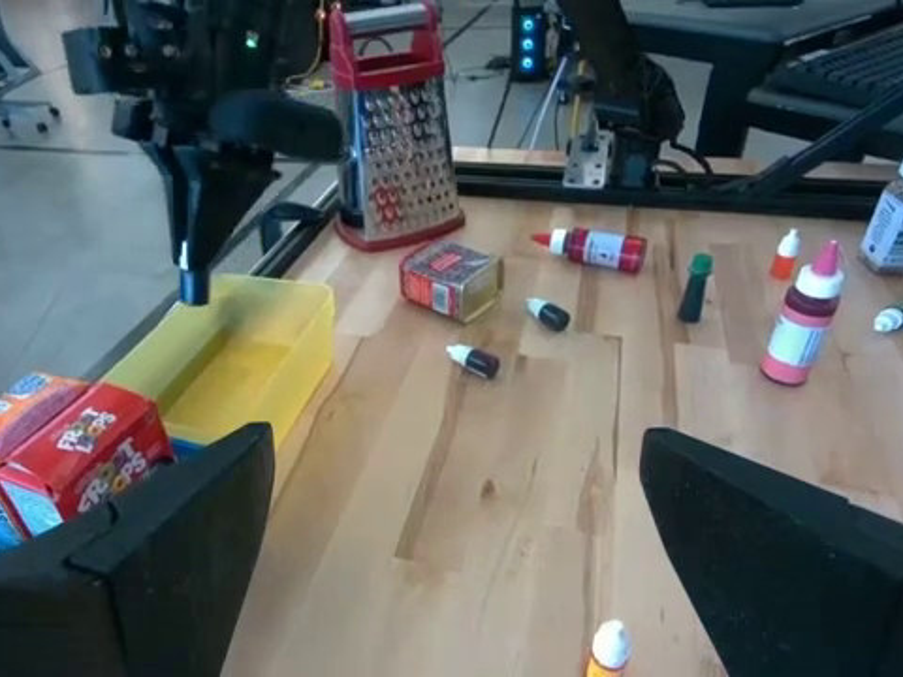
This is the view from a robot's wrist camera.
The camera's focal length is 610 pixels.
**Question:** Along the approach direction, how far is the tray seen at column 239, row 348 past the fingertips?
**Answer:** 14.7 in

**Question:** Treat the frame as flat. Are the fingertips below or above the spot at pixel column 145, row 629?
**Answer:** above

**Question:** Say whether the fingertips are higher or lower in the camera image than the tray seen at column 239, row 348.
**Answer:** lower

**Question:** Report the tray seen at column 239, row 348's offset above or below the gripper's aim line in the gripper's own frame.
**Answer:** 4.6 in down

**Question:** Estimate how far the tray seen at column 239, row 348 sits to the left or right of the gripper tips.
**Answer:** 5.8 in to the left

